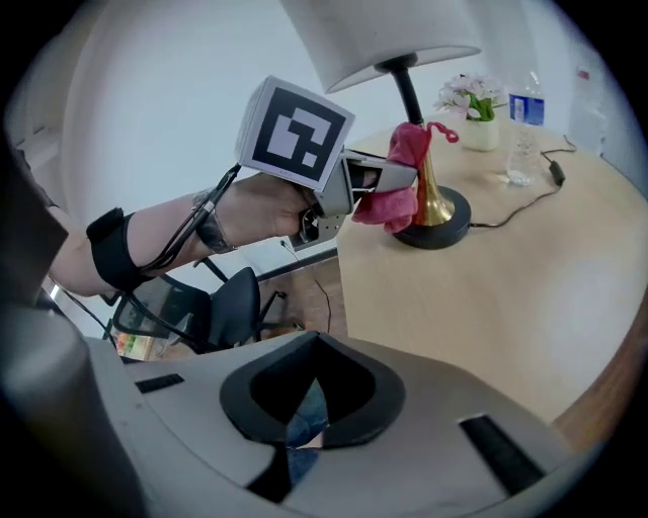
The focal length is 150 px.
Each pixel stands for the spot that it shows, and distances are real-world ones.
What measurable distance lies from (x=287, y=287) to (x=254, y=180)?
1278 mm

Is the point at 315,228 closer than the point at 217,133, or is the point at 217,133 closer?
the point at 315,228

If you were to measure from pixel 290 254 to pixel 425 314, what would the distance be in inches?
46.62

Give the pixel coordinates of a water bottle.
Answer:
[523, 116]

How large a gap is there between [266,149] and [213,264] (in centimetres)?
111.1

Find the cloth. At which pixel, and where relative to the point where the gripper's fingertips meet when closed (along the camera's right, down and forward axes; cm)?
[391,209], offset (9.2, -11.0, 6.2)

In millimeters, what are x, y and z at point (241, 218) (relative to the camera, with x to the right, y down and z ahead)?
(-71, -36, 127)

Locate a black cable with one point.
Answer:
(557,174)

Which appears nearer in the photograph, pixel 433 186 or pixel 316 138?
pixel 316 138

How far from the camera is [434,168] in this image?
279 millimetres

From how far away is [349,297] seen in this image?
0.210 meters

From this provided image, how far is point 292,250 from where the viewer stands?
1.237 m

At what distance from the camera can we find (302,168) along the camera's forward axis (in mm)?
98

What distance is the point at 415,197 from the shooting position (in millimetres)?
158

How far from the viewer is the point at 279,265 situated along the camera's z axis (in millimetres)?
1367

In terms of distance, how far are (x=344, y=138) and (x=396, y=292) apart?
0.580 feet

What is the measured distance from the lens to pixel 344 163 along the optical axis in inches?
4.26

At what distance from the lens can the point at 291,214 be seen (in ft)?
0.486

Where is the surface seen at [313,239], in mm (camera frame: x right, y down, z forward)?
(-8, -22, 176)

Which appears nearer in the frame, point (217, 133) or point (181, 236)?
point (181, 236)
